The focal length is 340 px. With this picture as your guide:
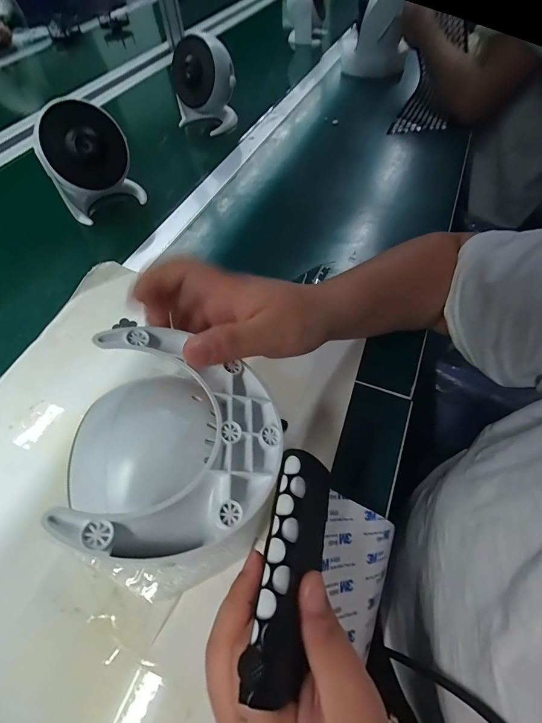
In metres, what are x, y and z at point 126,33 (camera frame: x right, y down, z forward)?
(-0.507, -1.151, 1.178)

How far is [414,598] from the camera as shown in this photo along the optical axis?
0.994 feet

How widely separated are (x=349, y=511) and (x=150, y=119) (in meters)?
0.88

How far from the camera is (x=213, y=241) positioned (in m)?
0.46

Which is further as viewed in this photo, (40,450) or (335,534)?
(40,450)

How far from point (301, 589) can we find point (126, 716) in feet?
0.53

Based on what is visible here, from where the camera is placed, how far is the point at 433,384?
554mm

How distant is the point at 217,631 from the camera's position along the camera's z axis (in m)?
0.16

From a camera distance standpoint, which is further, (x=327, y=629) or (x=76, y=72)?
(x=76, y=72)

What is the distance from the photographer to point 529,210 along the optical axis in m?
0.76

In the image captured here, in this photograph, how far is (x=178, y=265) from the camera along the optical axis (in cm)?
18.3

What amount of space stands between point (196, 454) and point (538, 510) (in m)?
0.20

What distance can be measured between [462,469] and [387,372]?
27.2 centimetres

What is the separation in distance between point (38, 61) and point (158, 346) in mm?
1860

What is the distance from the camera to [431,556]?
0.26 meters

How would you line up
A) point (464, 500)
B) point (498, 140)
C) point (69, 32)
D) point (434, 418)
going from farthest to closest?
point (69, 32)
point (498, 140)
point (434, 418)
point (464, 500)

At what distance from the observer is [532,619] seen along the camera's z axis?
180 mm

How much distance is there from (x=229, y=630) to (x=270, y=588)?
0.04 metres

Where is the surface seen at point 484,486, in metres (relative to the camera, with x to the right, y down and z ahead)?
(0.150, 0.088, 0.235)

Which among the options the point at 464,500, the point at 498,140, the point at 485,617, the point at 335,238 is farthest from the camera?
the point at 498,140

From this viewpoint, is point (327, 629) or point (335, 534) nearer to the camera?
point (327, 629)

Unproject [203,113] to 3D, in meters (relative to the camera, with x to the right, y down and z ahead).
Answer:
(-0.132, -0.482, 0.653)

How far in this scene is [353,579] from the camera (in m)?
0.22
